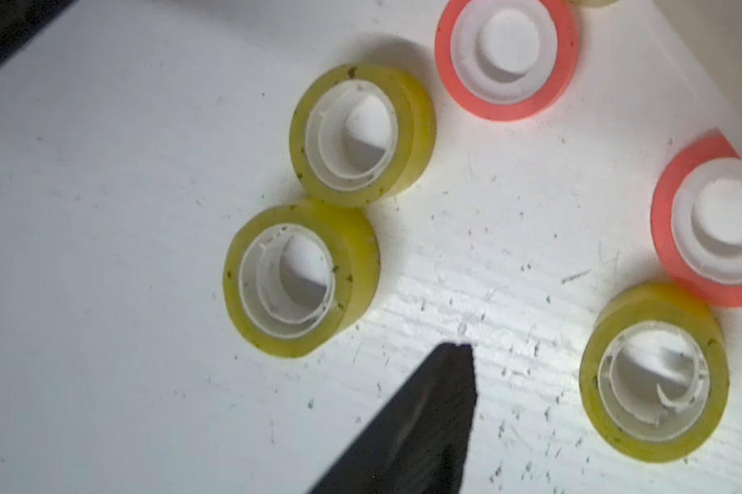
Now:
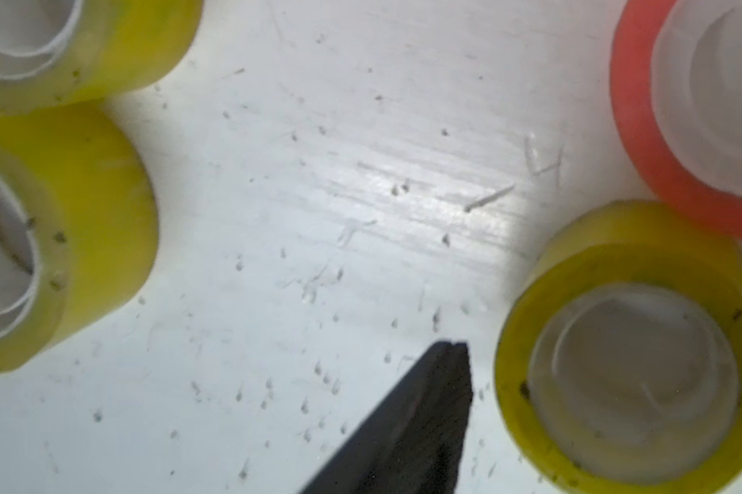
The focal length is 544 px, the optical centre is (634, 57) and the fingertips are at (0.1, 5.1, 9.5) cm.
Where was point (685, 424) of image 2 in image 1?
[679, 411]
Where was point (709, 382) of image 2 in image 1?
[693, 385]
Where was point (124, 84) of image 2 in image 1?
[384, 195]
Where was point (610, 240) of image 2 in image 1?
[645, 298]
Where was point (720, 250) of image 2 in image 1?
[702, 309]
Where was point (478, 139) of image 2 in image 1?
[573, 240]
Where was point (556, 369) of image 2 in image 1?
[611, 375]
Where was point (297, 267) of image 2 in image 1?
[457, 311]
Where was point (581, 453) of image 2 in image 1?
[622, 424]
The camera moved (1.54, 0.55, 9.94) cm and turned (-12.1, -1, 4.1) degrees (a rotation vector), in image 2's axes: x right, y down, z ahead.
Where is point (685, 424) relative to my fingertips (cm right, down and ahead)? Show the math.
Same point in image 1: (679, 411)
Lens distortion: small, but non-square pixels can throw off triangulation
Depth ≈ 9.9 cm
Right of the camera ≈ 0.9 cm
Down from the camera ≈ 6.2 cm
From the fingertips = (right, down, depth) - fingertips = (0.9, 6.2, 9.9) - (0.1, 5.1, 9.5) = (0.8, 1.1, 0.4) cm
Would closing now pinch that exact spot? maybe
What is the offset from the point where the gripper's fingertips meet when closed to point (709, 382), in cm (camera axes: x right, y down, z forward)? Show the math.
Same point in image 1: (693, 385)
Lens distortion: small, but non-square pixels can throw off triangulation
Depth ≈ 9.9 cm
Right of the camera ≈ 1.4 cm
Down from the camera ≈ 5.5 cm
From the fingertips = (right, down, depth) - fingertips = (1.4, 5.5, 9.9) - (0.1, 5.1, 9.5) = (1.3, 0.4, 0.4) cm
Would closing now pinch that exact spot? yes
